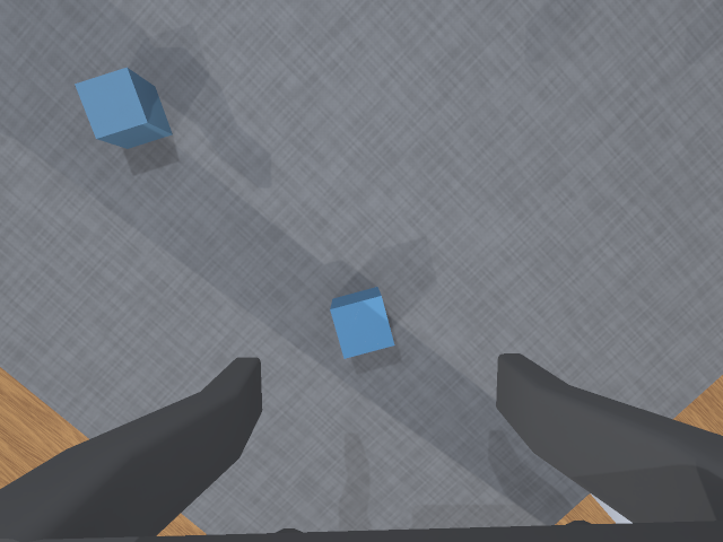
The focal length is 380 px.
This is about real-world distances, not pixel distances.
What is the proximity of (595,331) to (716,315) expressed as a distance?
0.283 feet

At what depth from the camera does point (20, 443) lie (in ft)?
3.460

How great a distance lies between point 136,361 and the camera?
26.2 centimetres

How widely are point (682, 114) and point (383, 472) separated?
317mm

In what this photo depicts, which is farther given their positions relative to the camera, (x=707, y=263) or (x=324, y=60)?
(x=707, y=263)

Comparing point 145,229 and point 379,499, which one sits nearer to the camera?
point 145,229

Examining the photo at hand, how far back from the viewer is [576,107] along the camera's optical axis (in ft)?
0.813

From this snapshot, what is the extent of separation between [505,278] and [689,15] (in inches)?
7.90

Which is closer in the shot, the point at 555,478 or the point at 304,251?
the point at 304,251

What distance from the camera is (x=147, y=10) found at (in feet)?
0.767

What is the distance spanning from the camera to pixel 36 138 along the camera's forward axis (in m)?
0.242

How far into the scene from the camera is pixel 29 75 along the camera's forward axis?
0.237 m

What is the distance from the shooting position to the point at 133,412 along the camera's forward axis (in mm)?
267

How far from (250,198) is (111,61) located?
0.117 meters

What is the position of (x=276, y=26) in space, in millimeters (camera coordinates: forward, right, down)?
(237, -53, -151)

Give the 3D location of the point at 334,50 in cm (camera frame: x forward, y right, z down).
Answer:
(23.9, -1.7, -13.8)

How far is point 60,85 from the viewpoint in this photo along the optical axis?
0.781 ft
